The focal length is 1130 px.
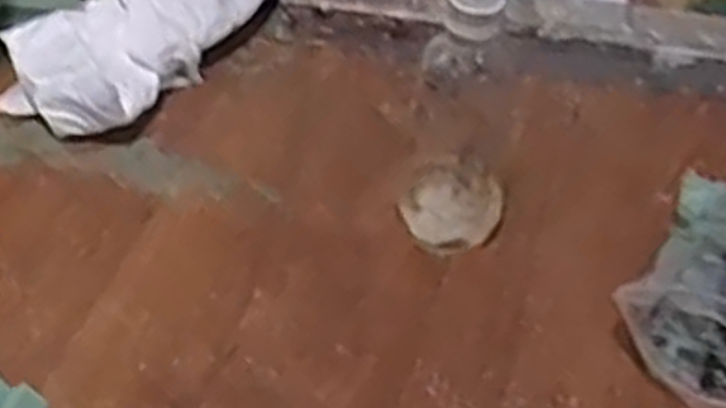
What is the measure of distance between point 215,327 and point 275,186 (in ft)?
0.405

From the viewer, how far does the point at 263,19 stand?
0.825 meters

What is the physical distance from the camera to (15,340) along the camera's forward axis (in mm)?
597

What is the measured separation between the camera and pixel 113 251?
2.146 feet

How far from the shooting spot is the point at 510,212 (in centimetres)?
72.1

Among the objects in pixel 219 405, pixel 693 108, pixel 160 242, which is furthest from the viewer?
pixel 693 108

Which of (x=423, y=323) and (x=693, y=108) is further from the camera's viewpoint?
(x=693, y=108)

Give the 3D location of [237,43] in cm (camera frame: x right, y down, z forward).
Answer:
(-9.2, -11.8, 81.9)

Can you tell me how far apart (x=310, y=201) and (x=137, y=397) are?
177 millimetres

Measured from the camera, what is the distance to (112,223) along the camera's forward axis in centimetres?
66.9

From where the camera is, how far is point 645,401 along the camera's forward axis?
61.9cm

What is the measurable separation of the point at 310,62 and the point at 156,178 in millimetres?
176

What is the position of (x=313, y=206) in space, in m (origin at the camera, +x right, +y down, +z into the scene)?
(-0.031, 0.002, 0.699)

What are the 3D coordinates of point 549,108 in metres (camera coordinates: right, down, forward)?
(0.129, -0.067, 0.795)

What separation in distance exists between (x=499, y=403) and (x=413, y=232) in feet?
0.398

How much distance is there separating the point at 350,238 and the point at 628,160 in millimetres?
215

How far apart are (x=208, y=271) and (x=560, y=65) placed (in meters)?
0.309

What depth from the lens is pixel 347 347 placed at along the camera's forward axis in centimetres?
62.3

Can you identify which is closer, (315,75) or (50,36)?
(50,36)

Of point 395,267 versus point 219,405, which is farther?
point 395,267

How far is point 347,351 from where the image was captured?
2.032 feet

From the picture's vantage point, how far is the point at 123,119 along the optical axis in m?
0.703

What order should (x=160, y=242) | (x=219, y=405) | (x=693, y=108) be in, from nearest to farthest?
(x=219, y=405) < (x=160, y=242) < (x=693, y=108)
